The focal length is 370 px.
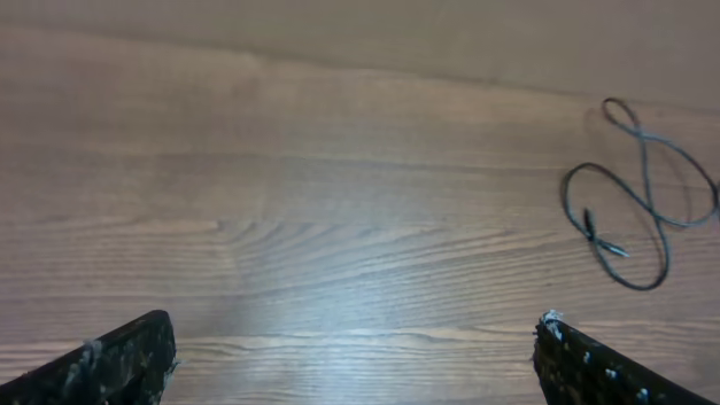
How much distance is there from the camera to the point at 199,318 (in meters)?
0.370

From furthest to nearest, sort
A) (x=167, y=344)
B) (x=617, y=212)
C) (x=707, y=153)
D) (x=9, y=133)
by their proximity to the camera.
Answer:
(x=707, y=153), (x=617, y=212), (x=9, y=133), (x=167, y=344)

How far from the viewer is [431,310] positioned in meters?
0.426

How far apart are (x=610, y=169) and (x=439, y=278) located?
14.27 inches

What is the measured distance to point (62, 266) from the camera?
1.187ft

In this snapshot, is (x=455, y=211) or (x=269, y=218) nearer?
(x=269, y=218)

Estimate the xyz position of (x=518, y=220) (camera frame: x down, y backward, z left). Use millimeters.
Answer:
(25, -505, -215)

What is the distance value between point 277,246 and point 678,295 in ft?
1.803

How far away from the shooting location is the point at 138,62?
0.476 m

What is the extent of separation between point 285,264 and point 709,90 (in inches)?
30.82

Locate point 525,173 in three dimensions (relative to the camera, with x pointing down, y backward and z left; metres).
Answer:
(-0.042, -0.541, -0.241)

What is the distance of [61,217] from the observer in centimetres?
38.0

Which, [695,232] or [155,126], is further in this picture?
[695,232]

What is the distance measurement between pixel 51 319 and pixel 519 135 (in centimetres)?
61.6

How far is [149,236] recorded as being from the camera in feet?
1.284

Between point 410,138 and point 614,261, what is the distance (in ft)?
1.086

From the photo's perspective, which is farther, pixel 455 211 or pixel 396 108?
pixel 396 108

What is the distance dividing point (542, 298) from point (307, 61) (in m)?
0.451

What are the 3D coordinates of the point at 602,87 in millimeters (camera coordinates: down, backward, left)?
(-195, -629, -412)

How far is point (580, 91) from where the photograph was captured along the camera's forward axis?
0.635m

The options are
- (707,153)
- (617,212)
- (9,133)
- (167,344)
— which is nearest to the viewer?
(167,344)

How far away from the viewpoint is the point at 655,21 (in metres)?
0.514

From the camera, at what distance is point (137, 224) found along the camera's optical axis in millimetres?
394
